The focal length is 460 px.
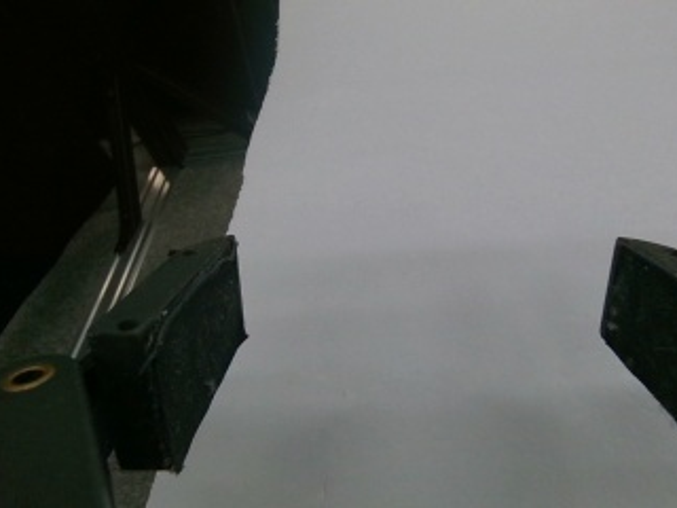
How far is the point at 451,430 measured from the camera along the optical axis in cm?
13.7

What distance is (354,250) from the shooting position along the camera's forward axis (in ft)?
0.64

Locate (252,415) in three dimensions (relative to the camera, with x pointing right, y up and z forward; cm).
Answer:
(-2.8, -5.4, 15.4)

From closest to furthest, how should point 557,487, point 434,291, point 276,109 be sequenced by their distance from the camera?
point 557,487, point 434,291, point 276,109

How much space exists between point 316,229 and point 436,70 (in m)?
0.14

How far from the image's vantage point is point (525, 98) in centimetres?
23.8

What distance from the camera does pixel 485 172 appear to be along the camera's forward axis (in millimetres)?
208

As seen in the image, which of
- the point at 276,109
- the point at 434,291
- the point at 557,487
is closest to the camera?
the point at 557,487

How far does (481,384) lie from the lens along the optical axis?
0.475ft

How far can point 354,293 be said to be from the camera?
18.0cm

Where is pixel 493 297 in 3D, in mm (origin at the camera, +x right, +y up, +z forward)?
(58, -16, 165)

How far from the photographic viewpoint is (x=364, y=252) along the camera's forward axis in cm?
19.1

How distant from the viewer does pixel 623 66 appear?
239 mm

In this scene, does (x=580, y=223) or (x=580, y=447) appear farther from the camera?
(x=580, y=223)

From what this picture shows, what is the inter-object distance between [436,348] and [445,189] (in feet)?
0.27

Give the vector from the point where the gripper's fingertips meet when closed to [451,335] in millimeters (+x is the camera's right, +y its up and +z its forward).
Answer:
(21, -21, 46)

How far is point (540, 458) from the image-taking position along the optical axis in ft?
0.41

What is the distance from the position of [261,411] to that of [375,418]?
0.04m

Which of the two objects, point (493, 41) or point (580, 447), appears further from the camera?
point (493, 41)

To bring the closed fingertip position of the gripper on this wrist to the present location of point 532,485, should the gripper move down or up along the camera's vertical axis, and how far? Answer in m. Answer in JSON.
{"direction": "down", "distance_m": 0.057}

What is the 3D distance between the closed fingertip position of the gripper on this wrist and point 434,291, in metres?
0.06

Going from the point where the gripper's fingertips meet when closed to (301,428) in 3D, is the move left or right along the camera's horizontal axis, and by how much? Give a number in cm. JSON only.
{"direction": "left", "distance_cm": 3.1}

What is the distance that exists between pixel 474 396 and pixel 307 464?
0.183 feet

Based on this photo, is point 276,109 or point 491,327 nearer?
point 491,327

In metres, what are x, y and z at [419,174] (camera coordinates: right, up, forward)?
(0.039, 0.038, 0.216)

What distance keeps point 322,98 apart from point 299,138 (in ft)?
0.13
